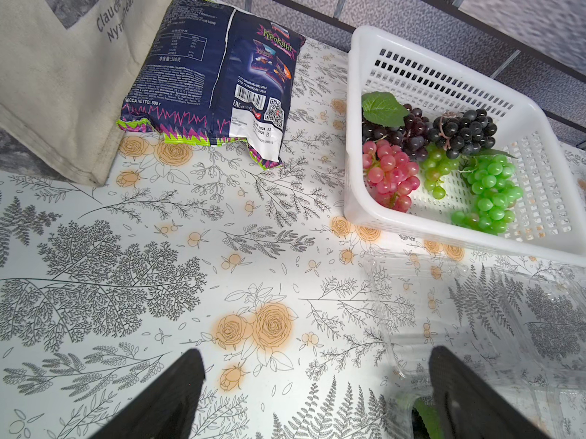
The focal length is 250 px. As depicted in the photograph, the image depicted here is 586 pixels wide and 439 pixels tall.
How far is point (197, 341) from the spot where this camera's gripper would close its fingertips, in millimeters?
189

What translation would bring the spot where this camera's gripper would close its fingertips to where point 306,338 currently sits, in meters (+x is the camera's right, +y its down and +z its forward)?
(0.007, 0.071, 0.173)

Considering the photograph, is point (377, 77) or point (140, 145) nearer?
point (140, 145)

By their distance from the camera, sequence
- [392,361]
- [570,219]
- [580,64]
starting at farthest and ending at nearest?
1. [580,64]
2. [570,219]
3. [392,361]

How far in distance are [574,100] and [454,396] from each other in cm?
79.8

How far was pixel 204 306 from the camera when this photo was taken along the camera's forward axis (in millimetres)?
257

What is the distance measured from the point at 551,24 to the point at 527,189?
0.968ft

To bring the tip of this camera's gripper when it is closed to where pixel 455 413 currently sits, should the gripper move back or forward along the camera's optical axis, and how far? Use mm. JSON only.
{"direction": "back", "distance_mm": 19}

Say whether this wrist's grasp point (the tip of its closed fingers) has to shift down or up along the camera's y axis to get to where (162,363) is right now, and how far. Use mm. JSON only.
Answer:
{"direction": "down", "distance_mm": 72}

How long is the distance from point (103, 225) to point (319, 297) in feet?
0.769

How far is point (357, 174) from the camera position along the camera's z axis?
0.228m

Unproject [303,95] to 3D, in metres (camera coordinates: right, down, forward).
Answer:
(0.018, -0.184, 0.389)

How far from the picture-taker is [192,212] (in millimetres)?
286

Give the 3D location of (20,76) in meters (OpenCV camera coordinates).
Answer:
(-0.209, -0.104, 0.209)

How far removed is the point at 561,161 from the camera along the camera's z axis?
13.05 inches

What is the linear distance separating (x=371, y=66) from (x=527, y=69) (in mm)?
402

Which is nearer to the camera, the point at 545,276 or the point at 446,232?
the point at 446,232

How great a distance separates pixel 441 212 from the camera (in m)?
0.373

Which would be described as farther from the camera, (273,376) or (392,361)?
(392,361)

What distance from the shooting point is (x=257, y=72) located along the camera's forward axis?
319mm

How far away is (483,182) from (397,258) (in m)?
0.179

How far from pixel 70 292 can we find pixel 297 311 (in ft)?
0.685

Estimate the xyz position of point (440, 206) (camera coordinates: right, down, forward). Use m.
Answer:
(0.237, -0.020, 0.377)

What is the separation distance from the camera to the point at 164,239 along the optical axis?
270 millimetres

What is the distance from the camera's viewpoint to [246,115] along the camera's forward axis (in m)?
0.299

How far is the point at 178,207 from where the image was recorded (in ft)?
0.934

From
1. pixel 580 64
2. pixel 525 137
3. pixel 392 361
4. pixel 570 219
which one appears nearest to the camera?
pixel 392 361
